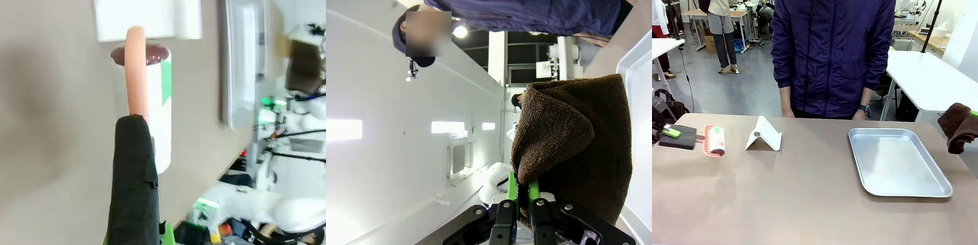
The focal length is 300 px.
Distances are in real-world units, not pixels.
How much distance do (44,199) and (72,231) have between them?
62mm

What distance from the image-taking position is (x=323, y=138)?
275.7 cm

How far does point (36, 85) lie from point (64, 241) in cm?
17.2

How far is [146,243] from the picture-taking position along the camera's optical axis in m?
0.10

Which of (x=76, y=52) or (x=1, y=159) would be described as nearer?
(x=1, y=159)

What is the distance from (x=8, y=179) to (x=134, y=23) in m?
0.21

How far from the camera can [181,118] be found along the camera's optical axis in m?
0.54

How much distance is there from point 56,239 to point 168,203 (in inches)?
10.81

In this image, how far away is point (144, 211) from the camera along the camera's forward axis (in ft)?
0.36

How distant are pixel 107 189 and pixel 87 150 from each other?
67mm

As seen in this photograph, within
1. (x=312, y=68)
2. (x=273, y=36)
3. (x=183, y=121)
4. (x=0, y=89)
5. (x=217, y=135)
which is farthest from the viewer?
(x=273, y=36)

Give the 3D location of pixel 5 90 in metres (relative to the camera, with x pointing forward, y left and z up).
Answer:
(0.226, 0.129, 0.030)

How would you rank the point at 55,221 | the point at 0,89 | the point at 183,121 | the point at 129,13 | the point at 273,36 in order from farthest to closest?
1. the point at 273,36
2. the point at 183,121
3. the point at 129,13
4. the point at 55,221
5. the point at 0,89

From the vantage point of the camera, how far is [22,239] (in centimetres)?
24.8

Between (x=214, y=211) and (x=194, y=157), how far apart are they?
1.613ft

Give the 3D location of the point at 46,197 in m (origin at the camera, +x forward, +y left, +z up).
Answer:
(0.275, 0.115, -0.073)

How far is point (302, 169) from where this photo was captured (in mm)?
3222

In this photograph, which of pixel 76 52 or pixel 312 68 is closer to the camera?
pixel 76 52

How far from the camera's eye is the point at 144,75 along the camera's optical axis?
0.584ft

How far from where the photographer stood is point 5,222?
0.23m

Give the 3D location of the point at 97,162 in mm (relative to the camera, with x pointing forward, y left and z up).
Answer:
(343, 76, -46)

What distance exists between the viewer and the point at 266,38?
212.6 centimetres
